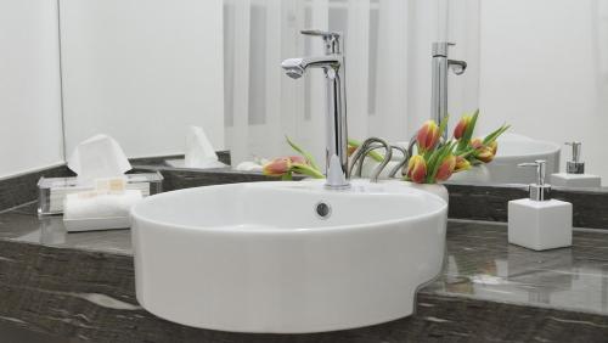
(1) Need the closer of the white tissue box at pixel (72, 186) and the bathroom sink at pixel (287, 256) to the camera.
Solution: The bathroom sink.
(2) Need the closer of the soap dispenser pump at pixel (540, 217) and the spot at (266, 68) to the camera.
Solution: The soap dispenser pump at pixel (540, 217).
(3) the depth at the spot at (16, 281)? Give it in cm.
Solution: 172.6 cm.
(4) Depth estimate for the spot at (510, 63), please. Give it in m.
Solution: 1.826 m.
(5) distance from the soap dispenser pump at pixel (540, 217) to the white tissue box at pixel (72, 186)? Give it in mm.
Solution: 839 mm.
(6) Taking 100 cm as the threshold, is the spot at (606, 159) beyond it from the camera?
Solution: Yes.
